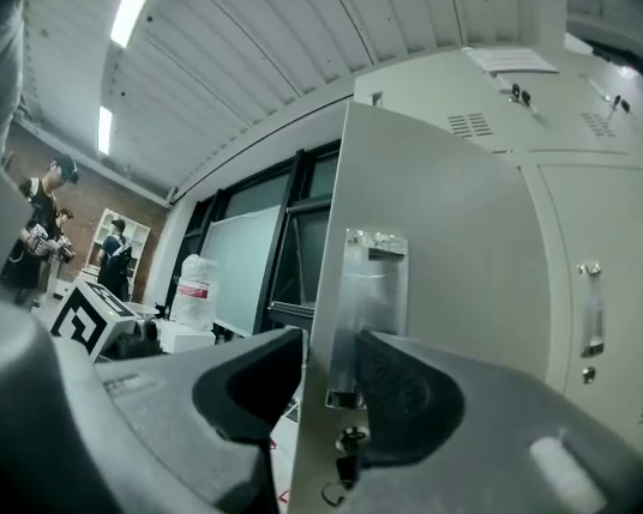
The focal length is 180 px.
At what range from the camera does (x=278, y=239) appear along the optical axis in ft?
4.61

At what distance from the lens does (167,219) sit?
3.21 metres

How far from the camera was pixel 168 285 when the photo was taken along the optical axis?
2687mm

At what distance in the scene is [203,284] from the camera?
106.6cm

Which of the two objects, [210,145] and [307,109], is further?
[210,145]

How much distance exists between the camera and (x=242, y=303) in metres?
1.59

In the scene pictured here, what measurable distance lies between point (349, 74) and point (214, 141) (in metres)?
1.92

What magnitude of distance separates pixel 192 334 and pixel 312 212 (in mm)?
1190

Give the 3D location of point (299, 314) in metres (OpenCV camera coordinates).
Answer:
(-0.144, 0.372, 1.150)

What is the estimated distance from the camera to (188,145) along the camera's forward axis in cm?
202.4

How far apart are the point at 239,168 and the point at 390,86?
2287mm

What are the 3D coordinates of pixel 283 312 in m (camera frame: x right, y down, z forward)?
(-0.259, 0.380, 1.221)

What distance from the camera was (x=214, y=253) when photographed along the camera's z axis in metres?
2.19

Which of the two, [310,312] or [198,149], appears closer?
[310,312]

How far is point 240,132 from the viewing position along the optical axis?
1.82 meters

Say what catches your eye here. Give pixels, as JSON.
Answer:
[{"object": "metal handle", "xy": [367, 291]}]

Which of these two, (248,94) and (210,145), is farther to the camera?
(210,145)

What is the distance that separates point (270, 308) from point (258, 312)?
0.330 ft
